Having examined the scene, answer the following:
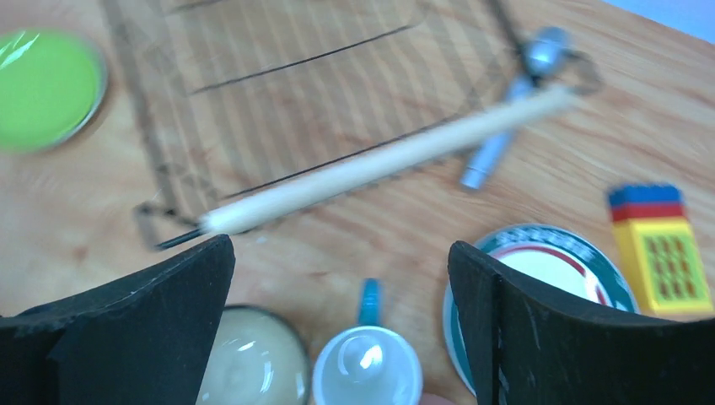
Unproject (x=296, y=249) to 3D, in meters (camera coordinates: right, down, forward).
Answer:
(-0.064, 0.055, 0.406)

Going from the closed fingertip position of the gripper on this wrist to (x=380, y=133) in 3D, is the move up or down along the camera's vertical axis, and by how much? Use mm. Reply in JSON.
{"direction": "up", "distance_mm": 99}

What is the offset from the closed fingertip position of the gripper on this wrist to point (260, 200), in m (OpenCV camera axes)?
(-0.050, -0.018, 0.066)

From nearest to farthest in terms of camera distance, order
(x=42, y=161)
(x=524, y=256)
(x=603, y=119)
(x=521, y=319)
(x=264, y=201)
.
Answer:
(x=521, y=319) → (x=264, y=201) → (x=524, y=256) → (x=42, y=161) → (x=603, y=119)

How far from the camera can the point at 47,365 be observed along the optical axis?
0.199 feet

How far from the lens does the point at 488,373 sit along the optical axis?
10.2 centimetres

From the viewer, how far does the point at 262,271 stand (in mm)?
399

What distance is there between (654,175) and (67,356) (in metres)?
0.571

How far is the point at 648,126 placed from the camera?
459mm

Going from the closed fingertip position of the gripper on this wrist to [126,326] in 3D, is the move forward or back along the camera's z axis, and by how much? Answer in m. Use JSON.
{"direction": "back", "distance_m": 0.069}

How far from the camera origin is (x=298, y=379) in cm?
33.2

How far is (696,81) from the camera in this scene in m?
0.478

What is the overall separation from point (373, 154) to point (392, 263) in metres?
0.208

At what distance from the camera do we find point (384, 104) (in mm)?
448

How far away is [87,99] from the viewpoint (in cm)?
42.9

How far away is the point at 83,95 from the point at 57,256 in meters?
0.190

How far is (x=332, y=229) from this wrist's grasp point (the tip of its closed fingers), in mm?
265

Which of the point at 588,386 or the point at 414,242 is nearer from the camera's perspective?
the point at 588,386

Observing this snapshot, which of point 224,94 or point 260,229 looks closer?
point 260,229

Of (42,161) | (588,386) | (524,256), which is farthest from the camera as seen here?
(42,161)

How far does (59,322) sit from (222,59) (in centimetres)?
46.0

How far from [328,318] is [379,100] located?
0.868 ft

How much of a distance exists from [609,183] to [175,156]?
1.720 ft

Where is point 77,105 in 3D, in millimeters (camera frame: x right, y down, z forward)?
(-331, -113, 428)

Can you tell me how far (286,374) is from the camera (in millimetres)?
338

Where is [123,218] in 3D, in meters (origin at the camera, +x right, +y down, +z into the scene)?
(-0.261, 0.020, 0.408)

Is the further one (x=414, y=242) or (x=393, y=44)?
(x=393, y=44)
